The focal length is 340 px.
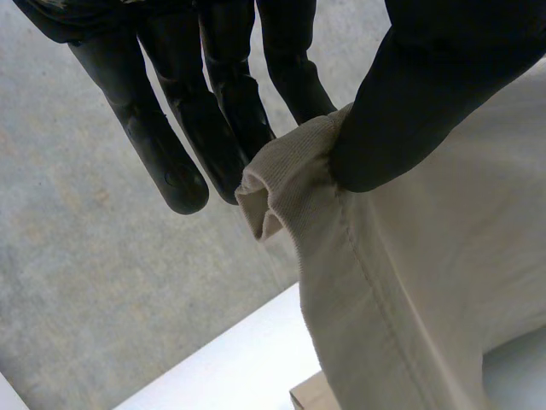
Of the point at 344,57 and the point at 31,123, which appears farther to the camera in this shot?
the point at 344,57

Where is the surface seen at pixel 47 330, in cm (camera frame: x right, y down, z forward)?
(-45.8, 24.7, 67.1)

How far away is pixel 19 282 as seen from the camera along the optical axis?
0.653m

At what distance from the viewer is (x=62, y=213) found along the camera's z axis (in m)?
0.677

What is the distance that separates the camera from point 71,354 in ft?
2.255

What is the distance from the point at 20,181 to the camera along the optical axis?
651mm

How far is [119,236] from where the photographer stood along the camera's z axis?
716mm

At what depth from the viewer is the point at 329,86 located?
0.892m

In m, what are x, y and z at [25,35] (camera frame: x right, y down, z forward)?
(-0.488, -0.338, 0.652)

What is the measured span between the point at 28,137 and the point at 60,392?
0.520 meters

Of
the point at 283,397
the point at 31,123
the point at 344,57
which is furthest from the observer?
the point at 344,57

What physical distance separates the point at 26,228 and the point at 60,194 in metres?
0.089

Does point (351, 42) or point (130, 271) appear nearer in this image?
point (130, 271)

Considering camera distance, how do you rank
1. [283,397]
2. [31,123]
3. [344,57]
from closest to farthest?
[283,397] < [31,123] < [344,57]

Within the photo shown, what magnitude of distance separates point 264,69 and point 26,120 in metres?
0.525

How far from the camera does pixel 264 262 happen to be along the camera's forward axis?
0.835 meters

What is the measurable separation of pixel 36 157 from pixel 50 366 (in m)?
0.422

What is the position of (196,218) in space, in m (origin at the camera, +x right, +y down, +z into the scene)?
(-0.178, 0.024, 0.773)

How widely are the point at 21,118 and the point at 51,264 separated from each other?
0.294 meters

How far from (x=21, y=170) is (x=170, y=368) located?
1.705 feet

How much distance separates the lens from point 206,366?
2.261 feet

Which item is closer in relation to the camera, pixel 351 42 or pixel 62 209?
pixel 62 209

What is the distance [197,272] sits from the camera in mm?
776
